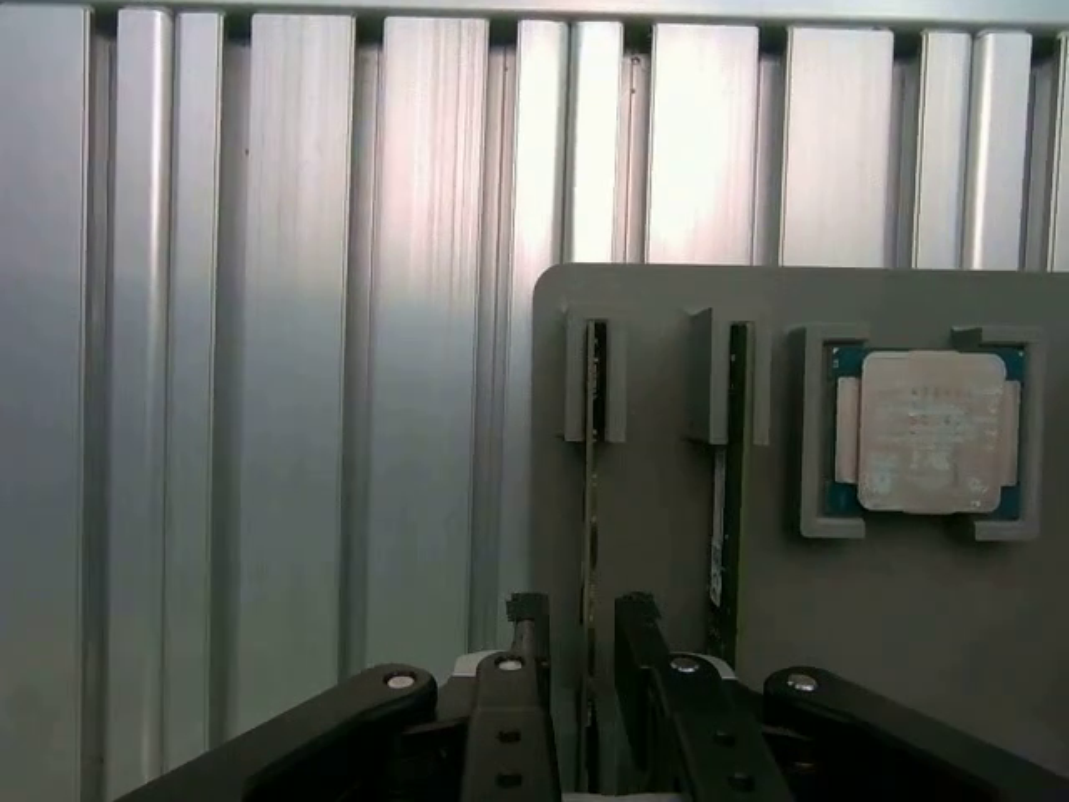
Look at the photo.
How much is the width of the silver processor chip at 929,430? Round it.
4 cm

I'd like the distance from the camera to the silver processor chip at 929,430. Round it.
17 cm

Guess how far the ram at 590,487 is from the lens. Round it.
17 cm

